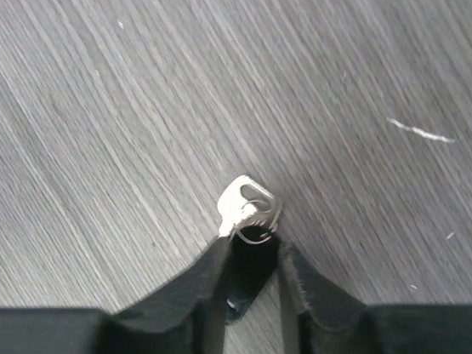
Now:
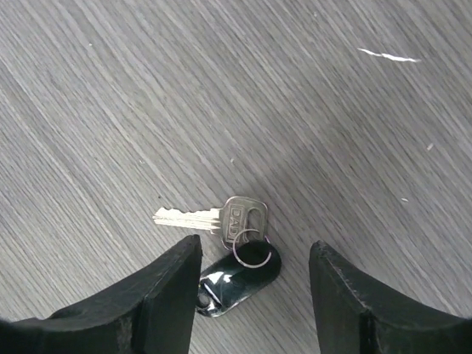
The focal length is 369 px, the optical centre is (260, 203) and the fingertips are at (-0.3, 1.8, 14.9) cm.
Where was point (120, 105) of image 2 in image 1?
[122, 142]
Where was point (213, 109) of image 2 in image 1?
[220, 161]
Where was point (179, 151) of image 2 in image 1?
[180, 200]
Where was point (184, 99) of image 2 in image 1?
[190, 146]
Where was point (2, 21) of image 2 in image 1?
[7, 35]
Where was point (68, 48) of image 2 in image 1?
[74, 74]
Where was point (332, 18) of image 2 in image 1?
[363, 81]
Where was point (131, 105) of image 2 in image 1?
[134, 144]
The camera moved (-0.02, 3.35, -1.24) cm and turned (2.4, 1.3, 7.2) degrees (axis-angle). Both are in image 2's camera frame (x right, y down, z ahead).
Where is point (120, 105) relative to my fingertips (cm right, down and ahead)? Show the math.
Match in image 1: (122, 142)
Lens distortion: small
Corrected for the turn = (122, 142) rotated by (-2.4, -1.3, -7.2) degrees = (107, 176)
Disparity in y = 176 - 105 = 71 px
Pixels from centre = 176 - 203 = -27 px
Depth = (focal length * move down - pixels from centre * move ahead) / disparity = (369 * 3.35 - (-27) * (-1.24)) / 71 = (1236.15 - 33.48) / 71 = 1202.67 / 71 = 16.9 cm
Right of the camera = (x - centre x) * depth / focal length = (120 - 260) * 16.9 / 369 = -6.4 cm
Down from the camera = (y - centre y) * depth / focal length = (105 - 203) * 16.9 / 369 = -4.5 cm
Offset = (right, down, depth) - fingertips = (-6.4, -4.5, 16.9) - (-0.3, 1.8, 14.9) = (-6.1, -6.3, 2.0) cm
Between the fingers? no
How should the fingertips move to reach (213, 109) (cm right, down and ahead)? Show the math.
Match in image 1: (220, 161)
Lens distortion: small
Corrected for the turn = (220, 161) rotated by (-2.4, -1.3, -7.2) degrees = (208, 182)
Disparity in y = 182 - 109 = 73 px
Pixels from centre = 182 - 203 = -21 px
Depth = (focal length * move down - pixels from centre * move ahead) / disparity = (369 * 3.35 - (-21) * (-1.24)) / 73 = (1236.15 - 26.04) / 73 = 1210.11 / 73 = 16.6 cm
Right of the camera = (x - centre x) * depth / focal length = (213 - 260) * 16.6 / 369 = -2.1 cm
Down from the camera = (y - centre y) * depth / focal length = (109 - 203) * 16.6 / 369 = -4.2 cm
Offset = (right, down, depth) - fingertips = (-2.1, -4.2, 16.6) - (-0.3, 1.8, 14.9) = (-1.8, -6.0, 1.7) cm
Between the fingers? no
